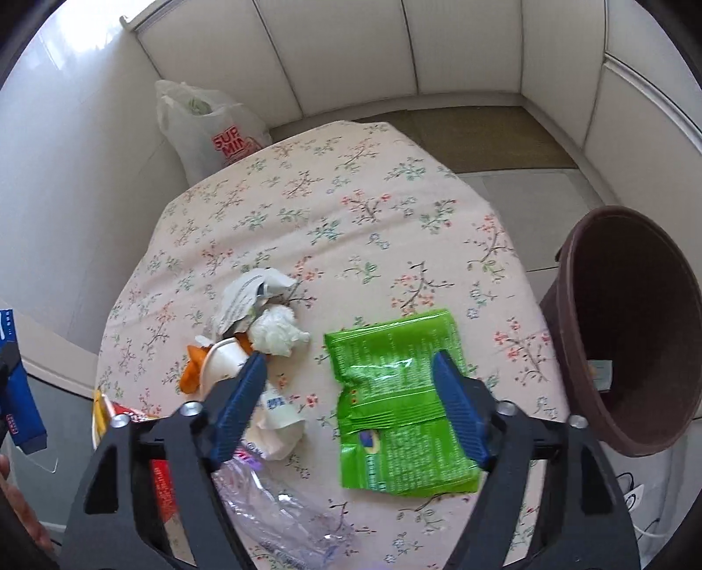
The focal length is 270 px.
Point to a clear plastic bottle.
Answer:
[281,513]

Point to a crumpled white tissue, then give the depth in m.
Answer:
(277,333), 0.207 m

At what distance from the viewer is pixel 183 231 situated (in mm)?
369

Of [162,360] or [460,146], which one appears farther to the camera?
[460,146]

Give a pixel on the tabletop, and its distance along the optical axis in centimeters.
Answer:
(360, 206), 28.8 centimeters

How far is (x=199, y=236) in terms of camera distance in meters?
0.344

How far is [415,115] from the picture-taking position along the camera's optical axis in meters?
0.799

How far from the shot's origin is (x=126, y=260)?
49.8 centimetres

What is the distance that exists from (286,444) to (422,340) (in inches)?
5.15

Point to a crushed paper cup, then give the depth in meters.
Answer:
(228,364), 0.174 meters

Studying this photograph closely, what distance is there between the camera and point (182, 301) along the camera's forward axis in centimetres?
29.7

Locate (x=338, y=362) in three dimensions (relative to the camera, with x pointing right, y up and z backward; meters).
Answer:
(-0.010, -0.058, -0.198)

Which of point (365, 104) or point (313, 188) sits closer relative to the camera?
point (313, 188)

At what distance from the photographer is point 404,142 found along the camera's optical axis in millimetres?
335

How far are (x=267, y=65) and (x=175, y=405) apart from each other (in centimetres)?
90.3

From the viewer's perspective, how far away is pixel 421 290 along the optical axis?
229 mm

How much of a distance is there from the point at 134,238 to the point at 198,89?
49.7 cm

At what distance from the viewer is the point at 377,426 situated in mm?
174

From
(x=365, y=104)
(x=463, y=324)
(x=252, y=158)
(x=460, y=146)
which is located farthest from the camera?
(x=365, y=104)

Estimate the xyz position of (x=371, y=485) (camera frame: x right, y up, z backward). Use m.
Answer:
(0.014, -0.140, -0.152)

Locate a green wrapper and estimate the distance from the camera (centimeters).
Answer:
(395, 404), 17.8 centimeters

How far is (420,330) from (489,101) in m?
1.009
